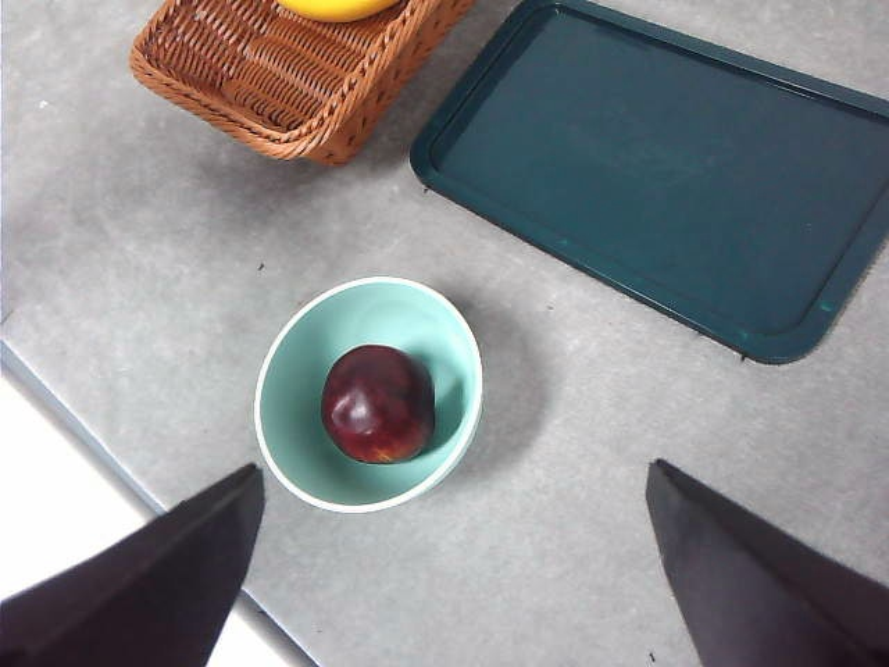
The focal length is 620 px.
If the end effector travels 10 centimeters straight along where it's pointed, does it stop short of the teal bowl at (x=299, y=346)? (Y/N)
Y.
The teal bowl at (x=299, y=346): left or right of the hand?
Going by the photo, left.
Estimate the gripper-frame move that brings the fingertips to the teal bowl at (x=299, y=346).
It's 8.5 centimeters to the left, 5.8 centimeters down and 21.0 centimeters forward in the gripper's frame.
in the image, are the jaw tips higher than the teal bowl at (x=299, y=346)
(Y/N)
N.
